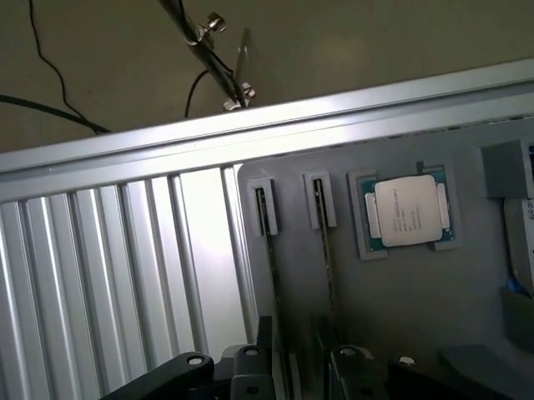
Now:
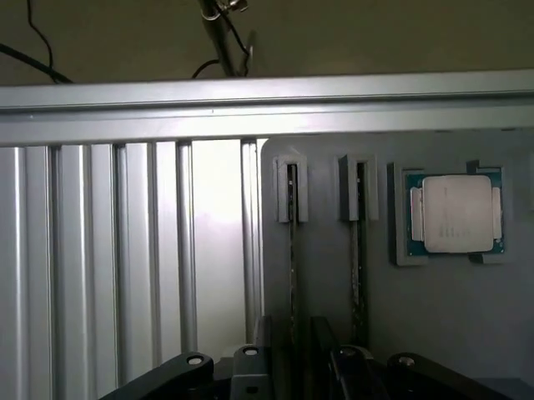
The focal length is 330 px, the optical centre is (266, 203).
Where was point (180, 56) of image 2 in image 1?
[180, 65]
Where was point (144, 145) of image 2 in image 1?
[142, 182]
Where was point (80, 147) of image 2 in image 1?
[91, 190]
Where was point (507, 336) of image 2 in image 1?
[468, 310]
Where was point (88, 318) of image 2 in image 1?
[117, 329]
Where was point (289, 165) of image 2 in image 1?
[257, 189]
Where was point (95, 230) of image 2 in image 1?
[113, 257]
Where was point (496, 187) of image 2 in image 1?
[441, 183]
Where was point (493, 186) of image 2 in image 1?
[438, 182]
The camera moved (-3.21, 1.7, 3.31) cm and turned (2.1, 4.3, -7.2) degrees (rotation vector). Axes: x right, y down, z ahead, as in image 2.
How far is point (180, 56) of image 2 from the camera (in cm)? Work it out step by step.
Same point in image 1: (180, 65)
Lens distortion: small
Without the rotation = (180, 65) rotated by (-2.1, -4.3, 7.2) degrees = (172, 65)
Shift in y = 65 - 56 = 9 px, too small to triangulate
Depth by eye ≈ 105.7 cm
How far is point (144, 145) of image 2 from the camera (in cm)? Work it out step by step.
Same point in image 1: (142, 182)
Lens distortion: small
Without the rotation = (142, 182) rotated by (-2.1, -4.3, 7.2) degrees = (116, 176)
Shift in y = 176 - 145 = 31 px
Pixels from centre = 176 - 203 = -27 px
Depth = (focal length · move down - pixels from centre · move ahead) / shift = (330 · 1.7 - (-27) · 3.31) / 31 = (561 - (-89.37)) / 31 = 650.37 / 31 = 21.0 cm
